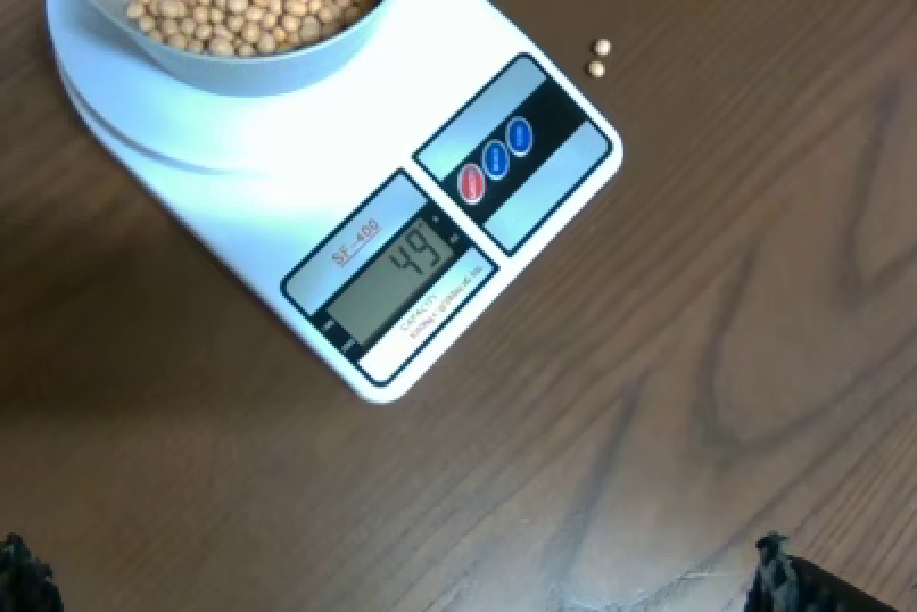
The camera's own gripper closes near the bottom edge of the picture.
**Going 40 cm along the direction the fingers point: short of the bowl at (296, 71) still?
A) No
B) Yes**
A

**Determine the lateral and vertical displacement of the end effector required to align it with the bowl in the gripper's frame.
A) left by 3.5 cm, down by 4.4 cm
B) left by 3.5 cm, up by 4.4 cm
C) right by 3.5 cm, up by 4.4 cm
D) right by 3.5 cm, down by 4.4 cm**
B

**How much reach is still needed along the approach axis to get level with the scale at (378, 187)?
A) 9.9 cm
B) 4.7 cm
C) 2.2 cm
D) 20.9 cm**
D

